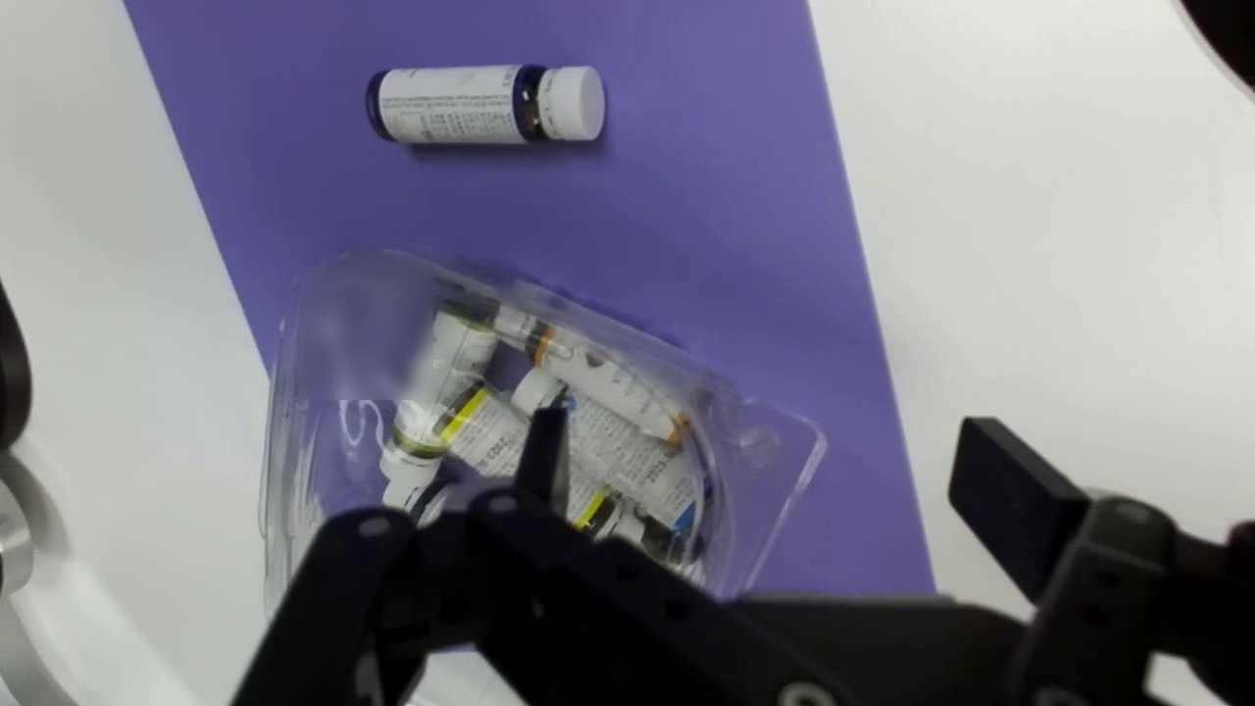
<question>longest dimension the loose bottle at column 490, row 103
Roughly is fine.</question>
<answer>0.08 m.</answer>
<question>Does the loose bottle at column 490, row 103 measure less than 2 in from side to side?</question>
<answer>Yes.</answer>
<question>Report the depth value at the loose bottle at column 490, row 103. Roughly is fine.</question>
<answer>0.23 m.</answer>
